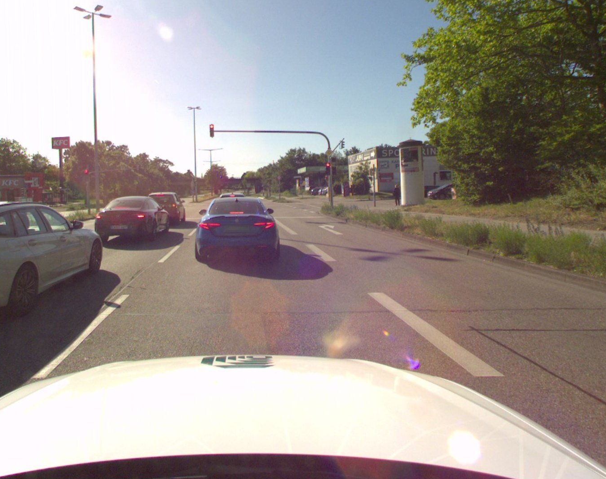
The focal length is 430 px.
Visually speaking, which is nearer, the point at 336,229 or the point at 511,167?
the point at 336,229

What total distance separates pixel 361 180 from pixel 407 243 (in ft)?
159

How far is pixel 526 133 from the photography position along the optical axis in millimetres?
18767

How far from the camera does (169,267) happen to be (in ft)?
28.6

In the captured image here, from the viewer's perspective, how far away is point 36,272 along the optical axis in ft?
18.0

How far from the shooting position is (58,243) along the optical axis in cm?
624

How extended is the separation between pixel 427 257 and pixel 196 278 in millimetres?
5494

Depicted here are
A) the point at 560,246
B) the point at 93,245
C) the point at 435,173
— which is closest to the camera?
the point at 93,245

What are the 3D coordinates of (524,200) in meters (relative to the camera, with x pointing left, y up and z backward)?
(-8.57, 1.65, -18.97)

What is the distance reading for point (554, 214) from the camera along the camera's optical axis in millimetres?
15786

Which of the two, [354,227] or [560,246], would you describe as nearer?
[560,246]

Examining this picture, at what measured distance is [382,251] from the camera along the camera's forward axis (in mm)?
11395

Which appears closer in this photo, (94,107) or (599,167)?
(599,167)

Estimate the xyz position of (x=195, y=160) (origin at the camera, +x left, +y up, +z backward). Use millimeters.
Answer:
(16524, 11820, -63278)

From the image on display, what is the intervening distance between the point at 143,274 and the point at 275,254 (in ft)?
10.2

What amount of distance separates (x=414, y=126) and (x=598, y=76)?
6464mm

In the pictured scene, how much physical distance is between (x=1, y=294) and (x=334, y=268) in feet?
18.9

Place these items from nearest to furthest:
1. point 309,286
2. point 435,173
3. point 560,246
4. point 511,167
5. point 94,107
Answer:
1. point 309,286
2. point 560,246
3. point 511,167
4. point 94,107
5. point 435,173

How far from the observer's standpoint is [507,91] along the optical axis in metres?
19.9

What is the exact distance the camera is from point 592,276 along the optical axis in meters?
7.71

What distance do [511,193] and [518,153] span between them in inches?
68.5

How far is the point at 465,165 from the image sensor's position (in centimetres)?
2030

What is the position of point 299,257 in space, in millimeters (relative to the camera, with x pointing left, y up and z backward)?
(172, -386, -10293)
